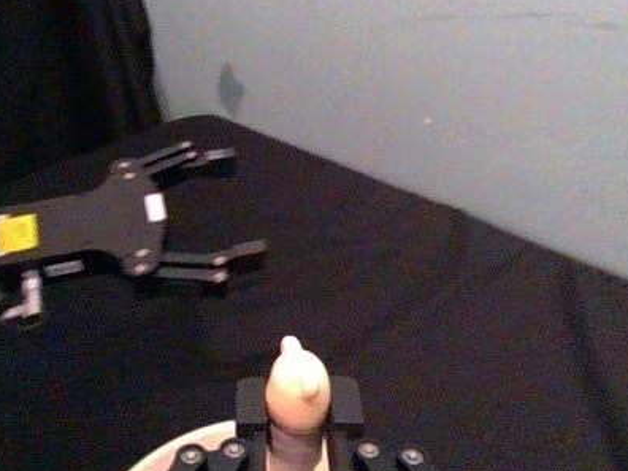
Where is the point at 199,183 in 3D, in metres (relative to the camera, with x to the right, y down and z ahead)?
(-0.126, -0.058, 0.676)

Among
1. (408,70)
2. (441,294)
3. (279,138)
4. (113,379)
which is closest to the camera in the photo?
(113,379)

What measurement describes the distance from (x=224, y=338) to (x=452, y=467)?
182 millimetres

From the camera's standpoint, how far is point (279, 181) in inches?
25.76

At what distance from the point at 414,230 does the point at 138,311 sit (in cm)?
23.9

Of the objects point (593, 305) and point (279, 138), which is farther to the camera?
point (279, 138)

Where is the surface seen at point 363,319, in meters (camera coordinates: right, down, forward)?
(0.035, 0.059, 0.454)

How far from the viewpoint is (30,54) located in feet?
2.798

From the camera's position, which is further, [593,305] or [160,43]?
[160,43]

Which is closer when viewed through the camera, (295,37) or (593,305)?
(593,305)

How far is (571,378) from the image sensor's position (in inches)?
15.21

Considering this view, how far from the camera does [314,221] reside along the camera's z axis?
1.892ft

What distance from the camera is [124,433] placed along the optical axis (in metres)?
0.384

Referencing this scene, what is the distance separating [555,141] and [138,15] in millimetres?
657

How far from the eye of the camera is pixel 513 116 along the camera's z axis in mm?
484

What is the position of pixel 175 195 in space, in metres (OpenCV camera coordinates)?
(-0.150, -0.043, 0.662)

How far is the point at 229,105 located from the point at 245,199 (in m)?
0.234

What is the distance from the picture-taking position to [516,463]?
34.1cm

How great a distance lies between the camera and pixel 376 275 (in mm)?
496

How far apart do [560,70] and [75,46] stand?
28.16 inches

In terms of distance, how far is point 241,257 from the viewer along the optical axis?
33.9 centimetres

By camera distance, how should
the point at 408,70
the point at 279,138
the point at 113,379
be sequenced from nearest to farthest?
the point at 113,379 → the point at 408,70 → the point at 279,138

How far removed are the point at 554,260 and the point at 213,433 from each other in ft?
1.003
